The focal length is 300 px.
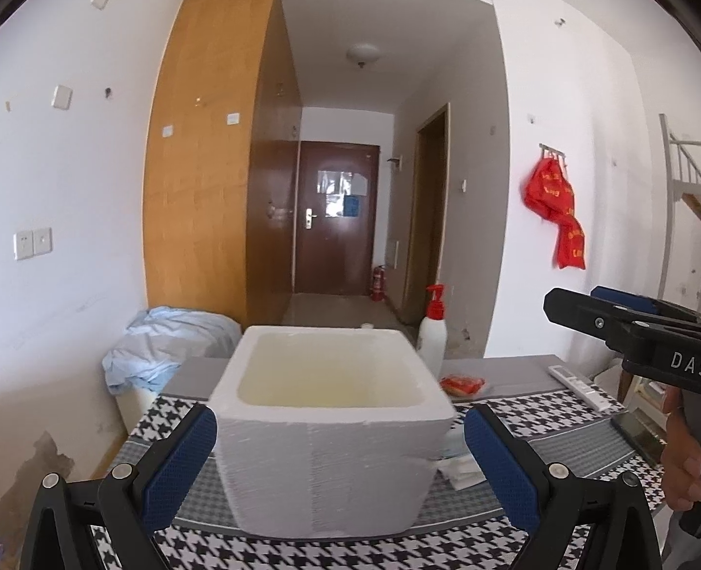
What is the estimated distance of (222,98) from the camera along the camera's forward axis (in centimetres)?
118.5

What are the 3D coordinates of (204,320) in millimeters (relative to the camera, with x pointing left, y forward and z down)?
(690, 1295, 157)

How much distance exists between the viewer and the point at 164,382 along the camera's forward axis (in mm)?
940

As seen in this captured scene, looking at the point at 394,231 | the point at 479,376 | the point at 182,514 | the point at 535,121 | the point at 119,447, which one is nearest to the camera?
the point at 182,514

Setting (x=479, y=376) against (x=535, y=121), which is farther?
(x=535, y=121)

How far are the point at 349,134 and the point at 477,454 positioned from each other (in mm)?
4090

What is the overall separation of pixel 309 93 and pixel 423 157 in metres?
1.618

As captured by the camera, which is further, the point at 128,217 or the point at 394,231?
the point at 394,231

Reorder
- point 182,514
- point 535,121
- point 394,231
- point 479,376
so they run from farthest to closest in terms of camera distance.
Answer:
point 394,231 → point 535,121 → point 479,376 → point 182,514

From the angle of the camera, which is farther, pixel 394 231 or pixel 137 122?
pixel 394 231

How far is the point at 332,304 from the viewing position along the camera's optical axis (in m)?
3.596

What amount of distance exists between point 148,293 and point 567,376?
179.5 centimetres

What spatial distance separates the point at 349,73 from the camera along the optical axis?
2498 millimetres

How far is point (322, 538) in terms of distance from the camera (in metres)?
0.215

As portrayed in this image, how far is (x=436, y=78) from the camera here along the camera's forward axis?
2126 mm

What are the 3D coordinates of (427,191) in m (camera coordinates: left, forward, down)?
(-0.737, 2.739, -0.909)

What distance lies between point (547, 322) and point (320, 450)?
5.841 ft

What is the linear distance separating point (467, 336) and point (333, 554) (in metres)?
1.686

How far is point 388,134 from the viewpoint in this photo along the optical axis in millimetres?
3663

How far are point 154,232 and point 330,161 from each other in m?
2.824

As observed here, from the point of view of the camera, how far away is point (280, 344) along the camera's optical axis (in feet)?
1.060

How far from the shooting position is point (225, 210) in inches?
51.95

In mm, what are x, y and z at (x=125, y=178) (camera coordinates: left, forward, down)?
(1041, 1054, -540)
